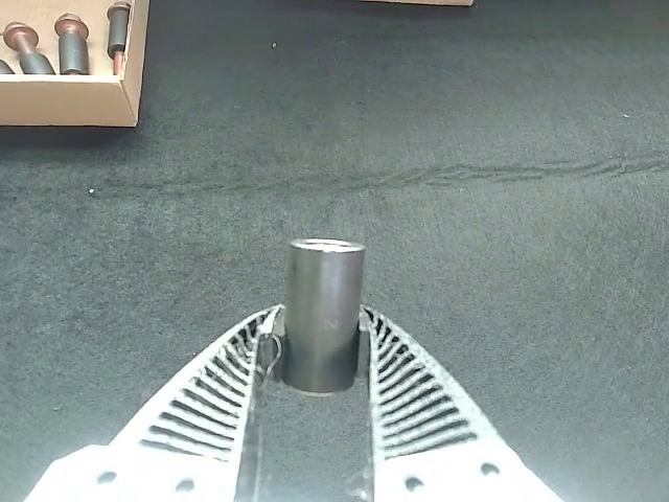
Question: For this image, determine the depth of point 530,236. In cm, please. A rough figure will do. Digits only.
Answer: 33

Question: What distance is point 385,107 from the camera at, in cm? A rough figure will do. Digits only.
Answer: 37

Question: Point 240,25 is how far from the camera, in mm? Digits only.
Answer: 382

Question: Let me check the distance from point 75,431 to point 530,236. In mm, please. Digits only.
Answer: 298

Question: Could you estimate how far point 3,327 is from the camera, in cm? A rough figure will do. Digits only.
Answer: 25

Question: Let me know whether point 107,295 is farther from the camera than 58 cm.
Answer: No.

